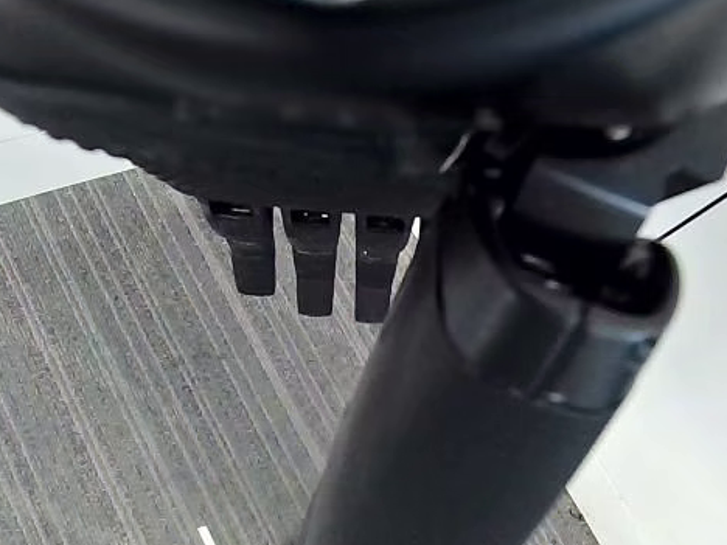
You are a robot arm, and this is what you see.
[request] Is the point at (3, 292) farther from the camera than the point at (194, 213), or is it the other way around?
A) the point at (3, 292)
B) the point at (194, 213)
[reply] B
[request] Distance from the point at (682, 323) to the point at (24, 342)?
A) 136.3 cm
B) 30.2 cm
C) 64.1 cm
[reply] C
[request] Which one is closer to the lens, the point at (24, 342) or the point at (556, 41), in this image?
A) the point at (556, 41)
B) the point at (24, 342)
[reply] A
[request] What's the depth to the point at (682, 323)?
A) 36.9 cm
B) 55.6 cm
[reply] A
